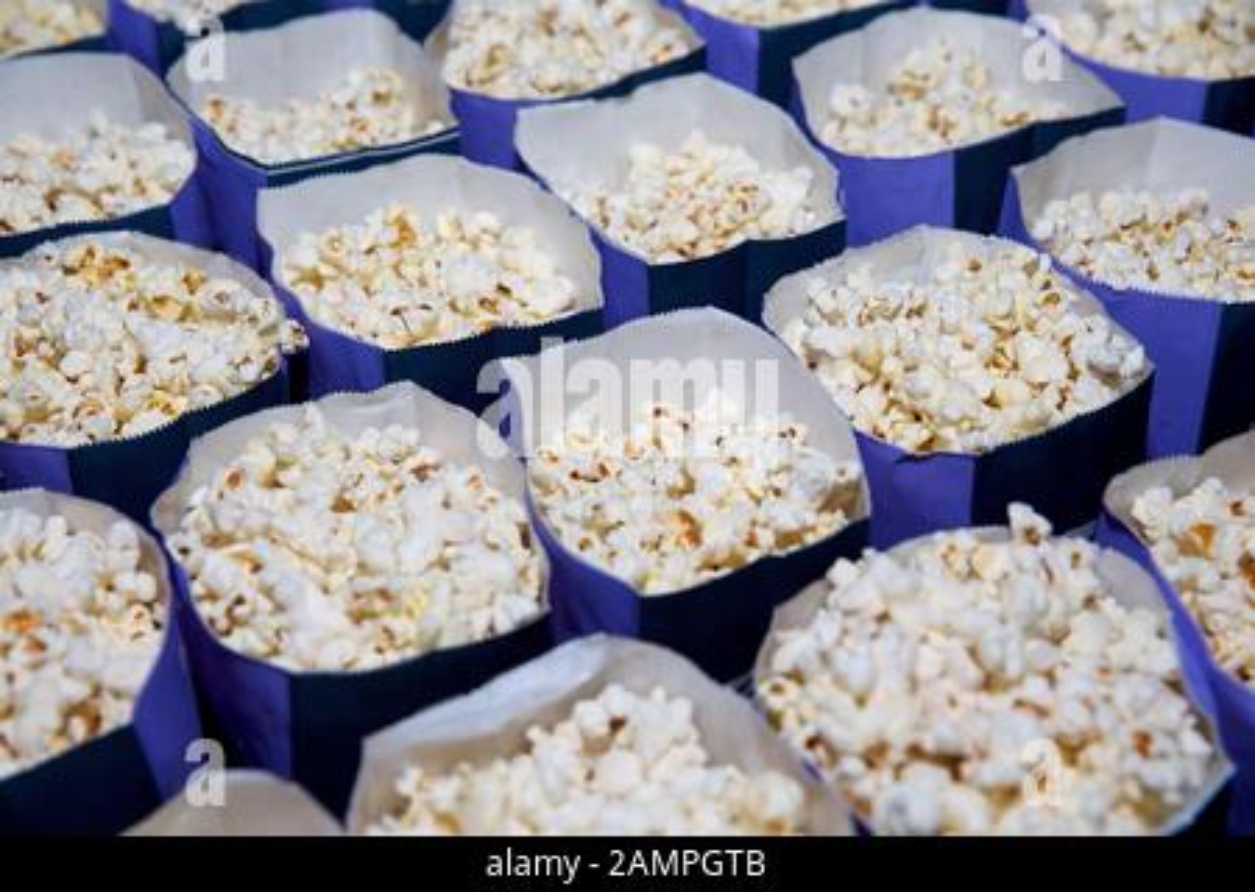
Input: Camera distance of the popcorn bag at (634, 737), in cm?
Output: 61.9 cm or so.
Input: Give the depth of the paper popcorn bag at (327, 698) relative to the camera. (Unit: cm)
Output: That's 62.3 cm.
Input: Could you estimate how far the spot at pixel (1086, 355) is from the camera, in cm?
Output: The depth is 72.2 cm.
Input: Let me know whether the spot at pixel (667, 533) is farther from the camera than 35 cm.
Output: yes
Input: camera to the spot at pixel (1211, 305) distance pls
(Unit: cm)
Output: Depth: 73.5 cm.
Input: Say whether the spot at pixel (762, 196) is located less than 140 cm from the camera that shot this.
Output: yes
